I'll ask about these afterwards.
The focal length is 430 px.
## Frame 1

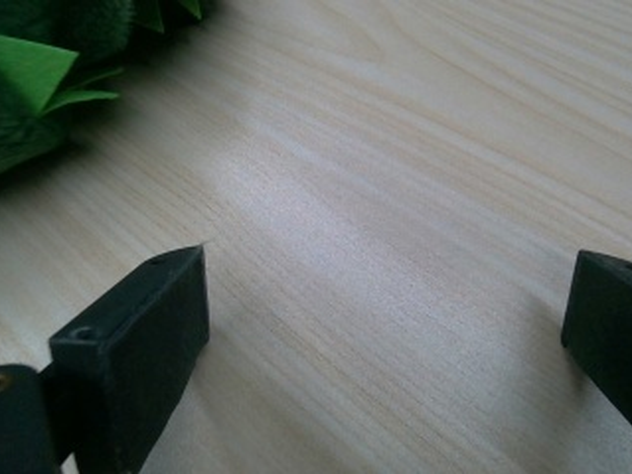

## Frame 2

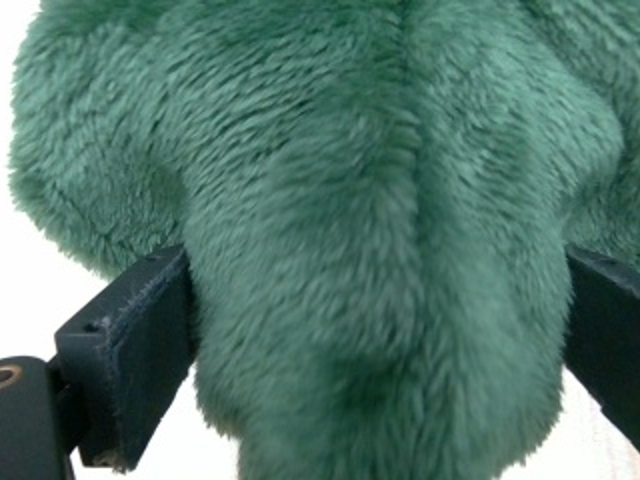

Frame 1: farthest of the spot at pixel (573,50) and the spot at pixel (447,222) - The spot at pixel (573,50).
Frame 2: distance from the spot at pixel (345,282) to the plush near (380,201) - 1.4 cm.
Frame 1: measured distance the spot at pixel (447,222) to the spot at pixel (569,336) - 4.1 cm.
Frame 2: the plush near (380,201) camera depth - 6.9 cm.
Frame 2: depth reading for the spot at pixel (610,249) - 9.8 cm.
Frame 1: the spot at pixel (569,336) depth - 9.2 cm.
